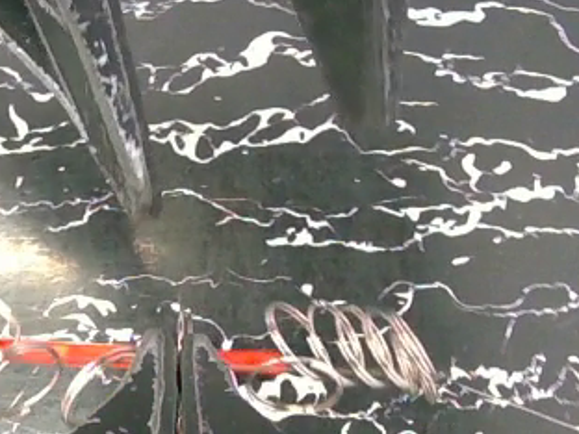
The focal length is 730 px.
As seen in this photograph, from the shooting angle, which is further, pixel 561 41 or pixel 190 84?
pixel 561 41

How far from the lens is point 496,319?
0.443m

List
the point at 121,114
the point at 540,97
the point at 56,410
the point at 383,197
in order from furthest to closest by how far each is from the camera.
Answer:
the point at 540,97 → the point at 383,197 → the point at 56,410 → the point at 121,114

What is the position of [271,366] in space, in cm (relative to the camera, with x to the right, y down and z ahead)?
(-1.1, 8.4, 40.8)

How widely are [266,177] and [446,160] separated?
11.4 centimetres

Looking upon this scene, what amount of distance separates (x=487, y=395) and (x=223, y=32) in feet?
0.896

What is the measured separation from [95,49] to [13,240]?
314 mm

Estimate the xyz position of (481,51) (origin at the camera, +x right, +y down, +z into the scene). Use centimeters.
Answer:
(12.4, -10.8, 50.3)

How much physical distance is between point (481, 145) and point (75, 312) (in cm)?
27.1

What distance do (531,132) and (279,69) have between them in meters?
0.165

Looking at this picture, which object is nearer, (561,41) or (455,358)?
(455,358)

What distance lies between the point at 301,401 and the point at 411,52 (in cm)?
23.7

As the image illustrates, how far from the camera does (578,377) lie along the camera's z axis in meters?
0.441

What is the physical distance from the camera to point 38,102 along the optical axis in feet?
1.424

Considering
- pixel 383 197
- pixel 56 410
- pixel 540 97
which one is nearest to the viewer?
pixel 56 410

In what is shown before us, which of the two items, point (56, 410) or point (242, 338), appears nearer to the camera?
point (56, 410)

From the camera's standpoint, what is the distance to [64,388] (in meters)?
0.381

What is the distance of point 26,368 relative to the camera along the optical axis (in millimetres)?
382

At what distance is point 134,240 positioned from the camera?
417 mm

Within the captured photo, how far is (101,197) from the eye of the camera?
42.1 centimetres

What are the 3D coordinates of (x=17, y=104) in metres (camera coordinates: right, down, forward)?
(-0.167, -0.069, 0.431)

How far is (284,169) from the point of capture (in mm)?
449

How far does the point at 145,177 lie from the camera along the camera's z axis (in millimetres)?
133
